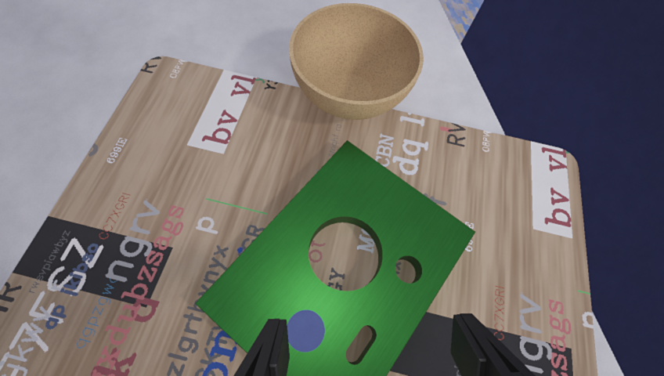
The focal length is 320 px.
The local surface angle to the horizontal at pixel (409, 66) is 74 deg.
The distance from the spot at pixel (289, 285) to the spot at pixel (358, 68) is 8.3 in.
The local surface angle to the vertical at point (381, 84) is 48 deg.
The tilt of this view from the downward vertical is 24 deg.
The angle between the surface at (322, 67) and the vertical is 45 deg.
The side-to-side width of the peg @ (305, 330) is 0.8 in.
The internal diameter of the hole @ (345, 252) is 2.1 in.
